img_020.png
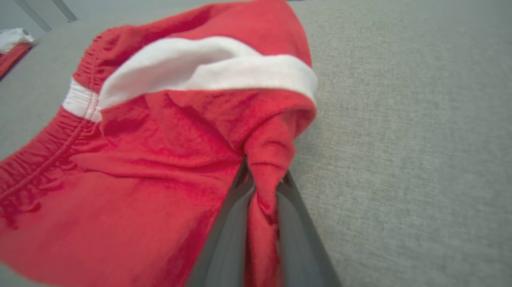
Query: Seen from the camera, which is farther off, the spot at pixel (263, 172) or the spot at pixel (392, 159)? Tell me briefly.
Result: The spot at pixel (392, 159) is farther.
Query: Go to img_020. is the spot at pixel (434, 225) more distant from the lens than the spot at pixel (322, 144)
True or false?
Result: False
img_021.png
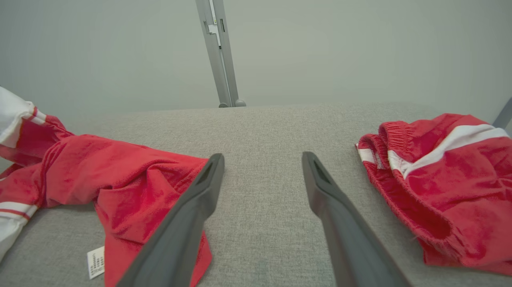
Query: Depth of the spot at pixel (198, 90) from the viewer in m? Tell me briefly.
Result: 0.714 m from the camera.
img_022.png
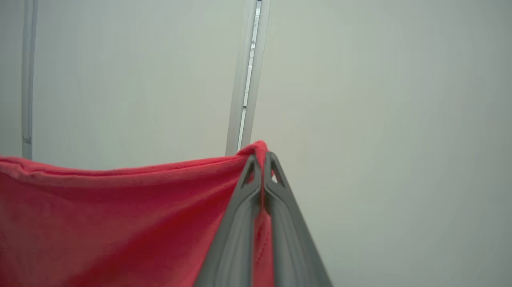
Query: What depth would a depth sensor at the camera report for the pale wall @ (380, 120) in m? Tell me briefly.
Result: It's roughly 0.556 m from the lens.
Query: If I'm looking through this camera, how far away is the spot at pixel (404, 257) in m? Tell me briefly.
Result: Depth: 0.553 m.
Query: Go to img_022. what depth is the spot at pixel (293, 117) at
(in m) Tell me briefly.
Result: Estimated at 0.610 m.
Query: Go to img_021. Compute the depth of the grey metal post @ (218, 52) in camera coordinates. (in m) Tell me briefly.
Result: About 0.632 m from the camera.
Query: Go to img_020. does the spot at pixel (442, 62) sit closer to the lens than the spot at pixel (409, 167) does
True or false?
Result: False
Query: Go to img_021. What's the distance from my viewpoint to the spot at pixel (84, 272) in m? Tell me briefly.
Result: Approximately 0.167 m.
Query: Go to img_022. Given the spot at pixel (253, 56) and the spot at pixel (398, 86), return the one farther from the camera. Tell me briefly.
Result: That would be the spot at pixel (253, 56).
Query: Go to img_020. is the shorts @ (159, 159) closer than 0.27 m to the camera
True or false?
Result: True
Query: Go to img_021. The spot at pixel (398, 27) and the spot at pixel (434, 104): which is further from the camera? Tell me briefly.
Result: It would be the spot at pixel (434, 104).
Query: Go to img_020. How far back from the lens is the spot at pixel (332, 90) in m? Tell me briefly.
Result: Roughly 0.139 m.
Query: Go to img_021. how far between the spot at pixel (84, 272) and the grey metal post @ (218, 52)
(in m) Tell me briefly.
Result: I get 0.619 m.
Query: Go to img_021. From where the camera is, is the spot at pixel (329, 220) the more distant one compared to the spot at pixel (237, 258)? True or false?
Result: False
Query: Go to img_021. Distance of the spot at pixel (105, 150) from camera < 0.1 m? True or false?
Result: False
